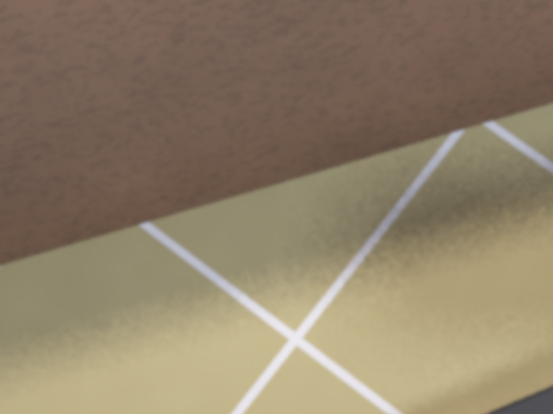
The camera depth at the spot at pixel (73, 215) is 16.9 inches.
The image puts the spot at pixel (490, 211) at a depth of 17.3 inches.
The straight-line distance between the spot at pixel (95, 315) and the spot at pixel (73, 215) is 0.9 inches.
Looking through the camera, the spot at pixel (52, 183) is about 16.0 inches away.
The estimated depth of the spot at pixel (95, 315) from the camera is 17.4 inches.
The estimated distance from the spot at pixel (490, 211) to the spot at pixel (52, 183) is 3.4 inches.
